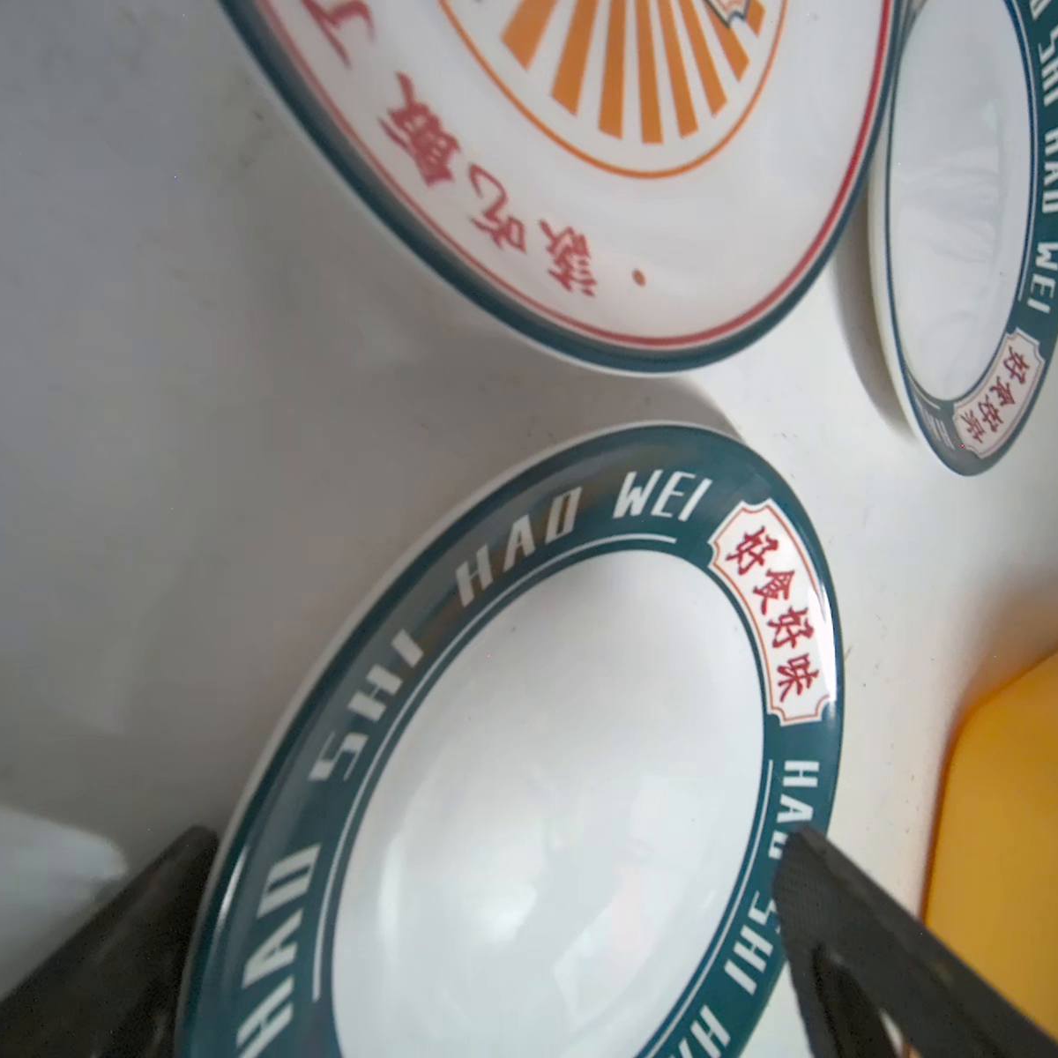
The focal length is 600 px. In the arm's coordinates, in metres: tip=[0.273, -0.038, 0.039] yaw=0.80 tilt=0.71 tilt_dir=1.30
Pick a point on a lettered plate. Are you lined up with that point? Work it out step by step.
Lettered plate: pixel (548, 765)
Where the gripper would land if it went straight down: (426, 788)
Gap right in the picture ~ 0.030 m
Gap up in the picture ~ -0.005 m (as if seen from straight overhead; perspective puts the point's pixel above the landing spot)
Picture right, in the arm's axes = (cos(yaw), sin(yaw)) = (cos(0.80), sin(0.80)) = (0.697, 0.717)
Picture up, in the arm's axes = (-sin(yaw), cos(yaw)) = (-0.717, 0.697)
Move = gap right * picture right + gap up * picture up = 0.030 * (0.697, 0.717) + (-0.005) * (-0.717, 0.697) = (0.024, 0.018) m
New position = tip + move = (0.273, -0.038) + (0.024, 0.018) = (0.297, -0.020) m
Distance to move = sqrt(0.024**2 + 0.018**2) = 0.030 m
Lined up (within 0.02 m)? 0.030 >= 0.02, so no
